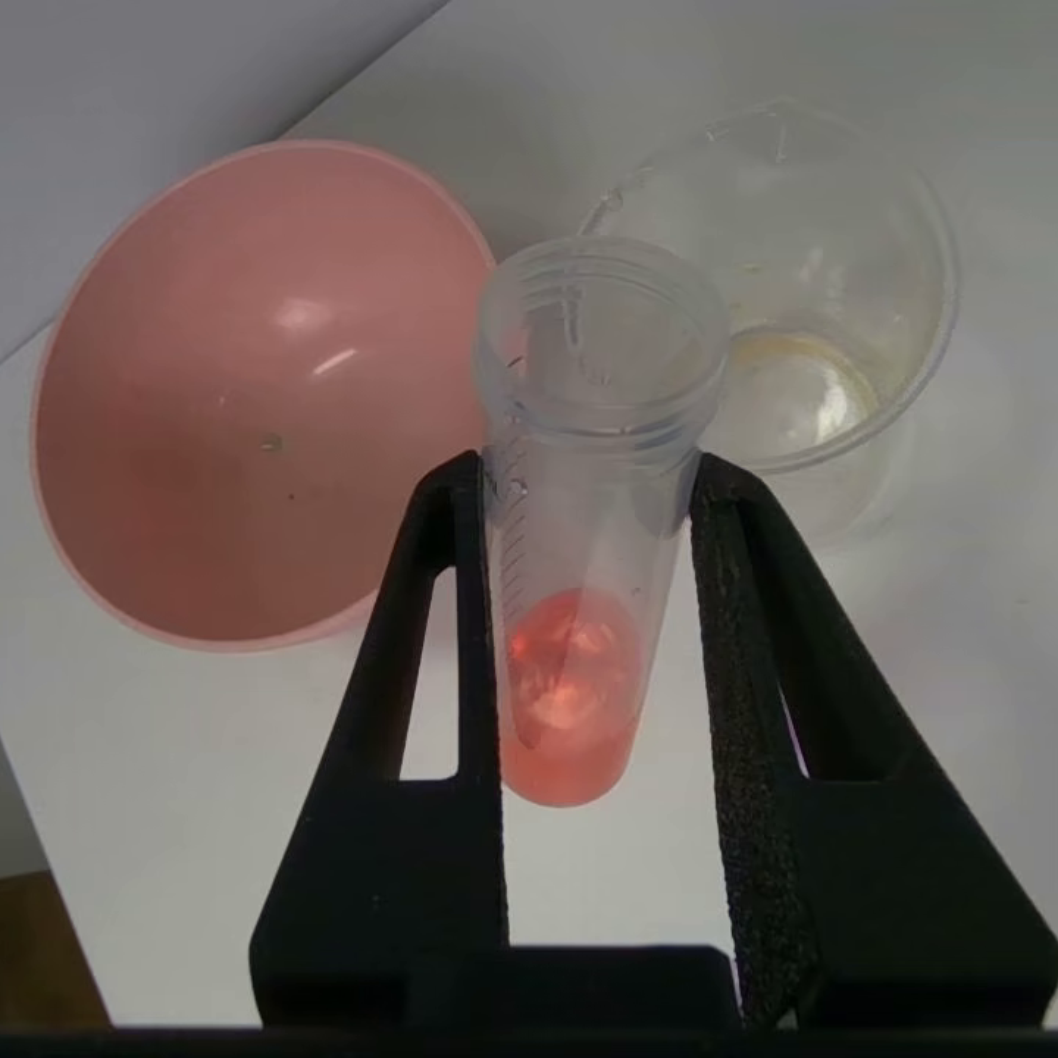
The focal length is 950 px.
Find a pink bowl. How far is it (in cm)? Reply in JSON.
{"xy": [253, 398], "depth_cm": 33.3}
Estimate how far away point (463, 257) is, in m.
0.269
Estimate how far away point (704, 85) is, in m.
0.327
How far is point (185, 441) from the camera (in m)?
0.322
